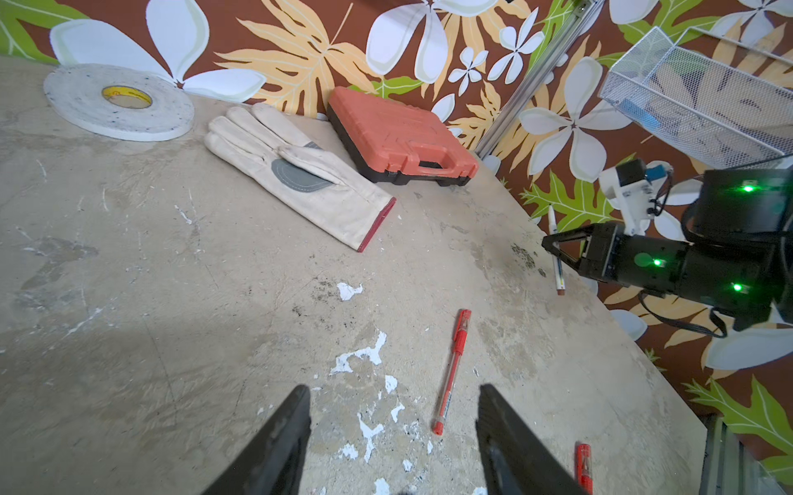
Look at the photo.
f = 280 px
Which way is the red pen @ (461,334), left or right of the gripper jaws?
right

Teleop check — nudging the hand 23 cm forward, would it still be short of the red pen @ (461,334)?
no

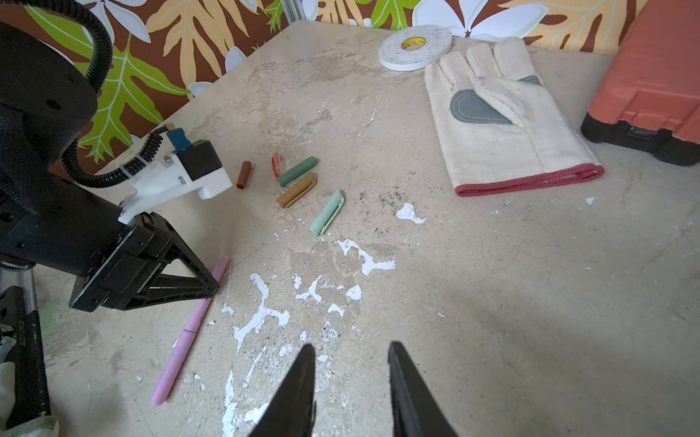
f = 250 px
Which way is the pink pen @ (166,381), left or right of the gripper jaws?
left

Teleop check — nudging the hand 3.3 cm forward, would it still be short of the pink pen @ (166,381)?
yes

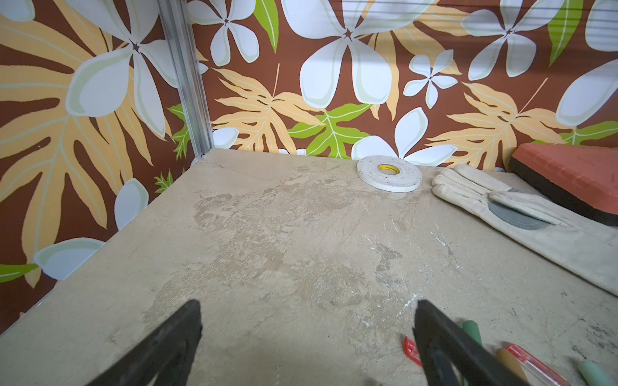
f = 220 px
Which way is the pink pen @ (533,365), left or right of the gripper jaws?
right

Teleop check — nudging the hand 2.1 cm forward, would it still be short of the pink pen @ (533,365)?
yes

